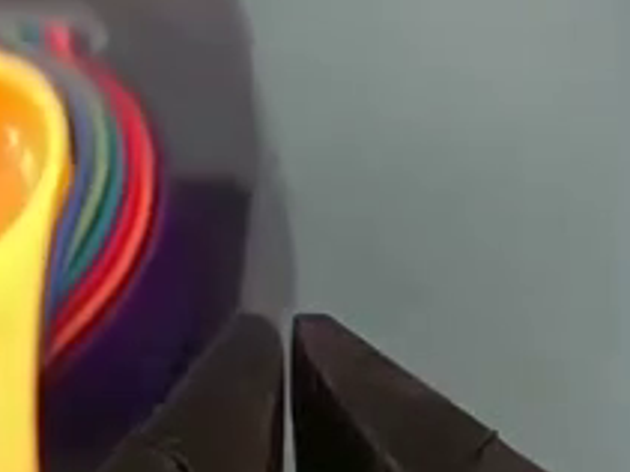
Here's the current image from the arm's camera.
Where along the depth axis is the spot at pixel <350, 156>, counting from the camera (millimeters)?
It's 257 millimeters away.
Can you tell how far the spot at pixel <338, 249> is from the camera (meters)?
I'd say 0.247 meters.
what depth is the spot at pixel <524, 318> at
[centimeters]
The depth is 23.3 centimeters.
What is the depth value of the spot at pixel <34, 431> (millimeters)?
The depth is 164 millimeters.
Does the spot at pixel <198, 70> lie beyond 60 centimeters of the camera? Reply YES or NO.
NO
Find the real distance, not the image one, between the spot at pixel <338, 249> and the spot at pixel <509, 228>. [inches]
My estimate is 1.6 inches.
